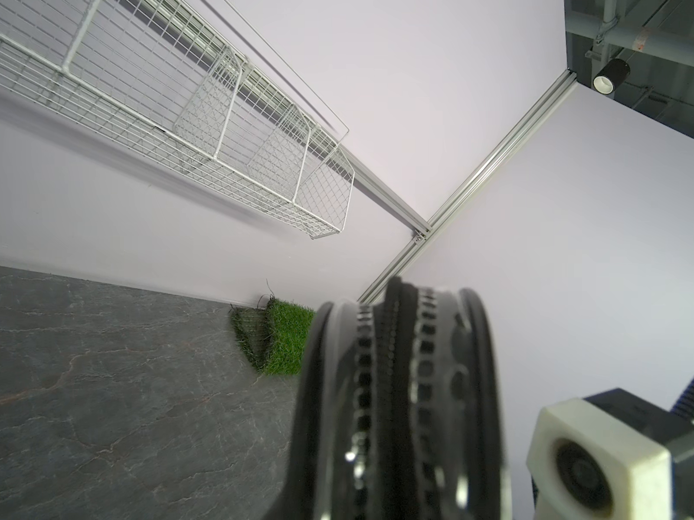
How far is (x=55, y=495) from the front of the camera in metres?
0.315

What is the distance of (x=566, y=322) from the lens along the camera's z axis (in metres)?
0.607

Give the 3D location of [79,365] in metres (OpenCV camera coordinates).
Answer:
(-0.332, 0.124, 0.407)

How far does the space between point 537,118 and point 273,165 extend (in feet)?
2.375

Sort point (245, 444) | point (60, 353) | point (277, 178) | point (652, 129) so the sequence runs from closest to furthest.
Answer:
1. point (60, 353)
2. point (245, 444)
3. point (277, 178)
4. point (652, 129)

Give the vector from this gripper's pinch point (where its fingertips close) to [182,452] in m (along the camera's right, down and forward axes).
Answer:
(-0.221, 0.184, 0.312)

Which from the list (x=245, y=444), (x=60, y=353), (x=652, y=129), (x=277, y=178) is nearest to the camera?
(x=60, y=353)

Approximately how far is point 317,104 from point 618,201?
685 millimetres

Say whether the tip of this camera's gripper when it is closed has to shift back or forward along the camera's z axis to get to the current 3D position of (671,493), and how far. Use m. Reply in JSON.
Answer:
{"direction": "back", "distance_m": 0.026}

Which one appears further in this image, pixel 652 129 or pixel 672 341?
pixel 652 129

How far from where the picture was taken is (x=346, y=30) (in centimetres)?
44.7

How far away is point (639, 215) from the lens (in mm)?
571

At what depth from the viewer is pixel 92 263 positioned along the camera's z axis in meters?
0.512

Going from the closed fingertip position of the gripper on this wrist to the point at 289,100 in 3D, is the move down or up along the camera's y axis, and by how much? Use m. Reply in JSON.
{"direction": "up", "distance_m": 0.281}

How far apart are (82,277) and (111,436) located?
256 millimetres

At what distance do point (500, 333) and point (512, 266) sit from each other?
163 millimetres

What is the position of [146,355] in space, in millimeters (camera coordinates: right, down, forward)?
(-295, 133, 471)

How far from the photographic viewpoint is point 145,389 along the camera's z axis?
1.423ft

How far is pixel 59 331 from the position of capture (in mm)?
422

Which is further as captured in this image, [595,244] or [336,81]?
[595,244]

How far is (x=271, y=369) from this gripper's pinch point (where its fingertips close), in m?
0.534

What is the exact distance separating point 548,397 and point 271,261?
0.666 metres

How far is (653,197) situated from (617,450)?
0.793 metres

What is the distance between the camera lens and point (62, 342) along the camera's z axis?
0.414 m

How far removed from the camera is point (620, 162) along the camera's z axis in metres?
0.621

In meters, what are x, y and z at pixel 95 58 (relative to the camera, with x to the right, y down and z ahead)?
(-0.290, -0.220, 0.372)
